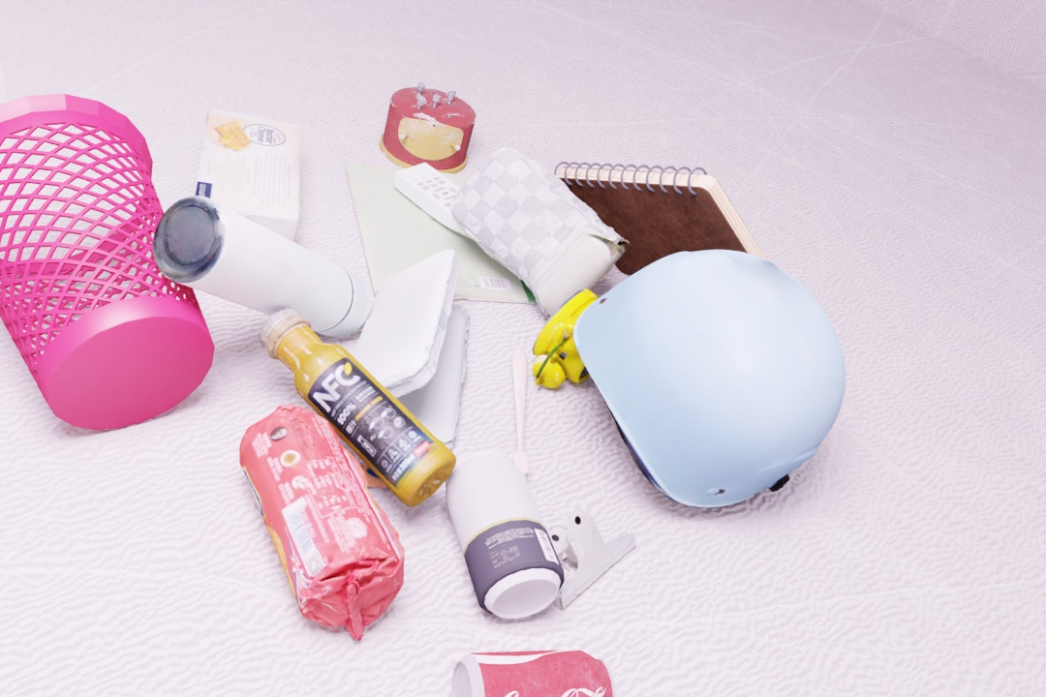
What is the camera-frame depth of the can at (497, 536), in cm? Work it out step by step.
Opposite edges: (475, 454), (529, 617)
Real size across the view ≈ 12.9 cm
Apparent size = sqrt((529 - 475)^2 + (617 - 454)^2) = 172 px
Focal length ≈ 890 px
Distance = focal length * real size / apparent size = 890 * 12.9 / 172 = 66.8 cm
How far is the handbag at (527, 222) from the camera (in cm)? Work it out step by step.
Opposite edges: (477, 170), (593, 285)
Real size across the view ≈ 17.3 cm
Apparent size = sqrt((593 - 477)^2 + (285 - 170)^2) = 163 px
Distance = focal length * real size / apparent size = 890 * 17.3 / 163 = 94.5 cm
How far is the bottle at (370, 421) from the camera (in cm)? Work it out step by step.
Opposite edges: (268, 318), (439, 488)
Real size across the view ≈ 18.7 cm
Apparent size = sqrt((439 - 268)^2 + (488 - 318)^2) = 241 px
Distance = focal length * real size / apparent size = 890 * 18.7 / 241 = 69.1 cm
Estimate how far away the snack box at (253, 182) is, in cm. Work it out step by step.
Opposite edges: (210, 111), (293, 239)
Real size across the view ≈ 16.1 cm
Apparent size = sqrt((293 - 210)^2 + (239 - 111)^2) = 153 px
Distance = focal length * real size / apparent size = 890 * 16.1 / 153 = 93.7 cm
